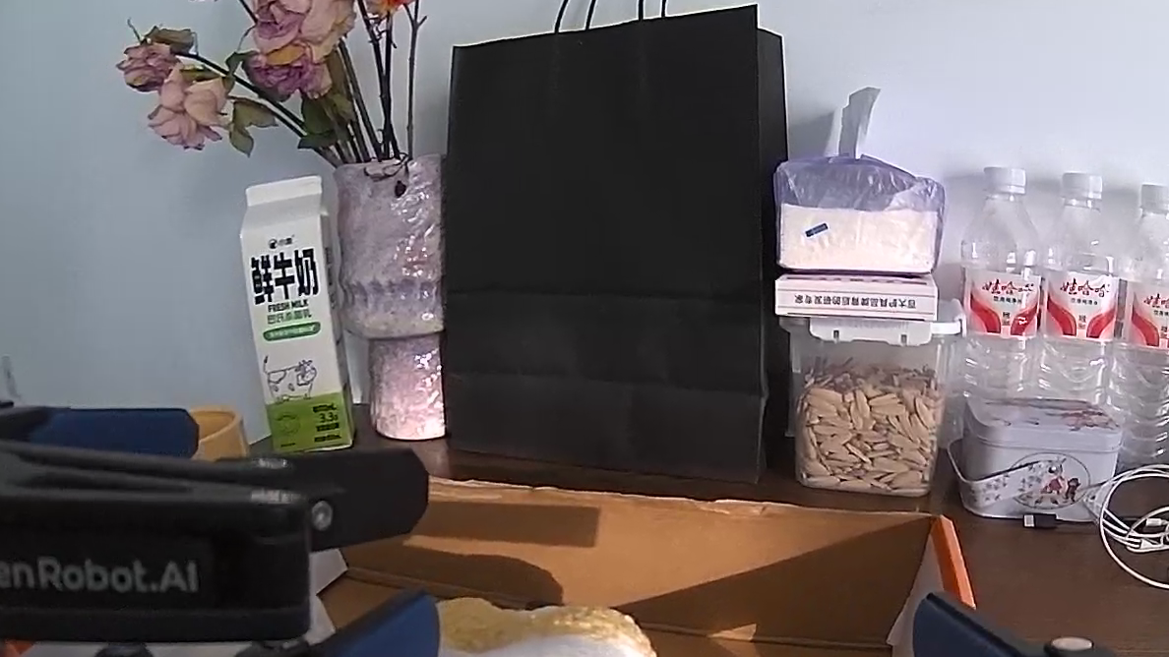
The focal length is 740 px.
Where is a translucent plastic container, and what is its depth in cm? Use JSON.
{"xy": [871, 378], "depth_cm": 46.5}
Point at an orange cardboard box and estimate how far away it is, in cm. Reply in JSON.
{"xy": [783, 609], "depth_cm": 32.1}
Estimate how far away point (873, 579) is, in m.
0.31
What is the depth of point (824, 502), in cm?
48.0
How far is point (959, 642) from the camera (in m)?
0.11
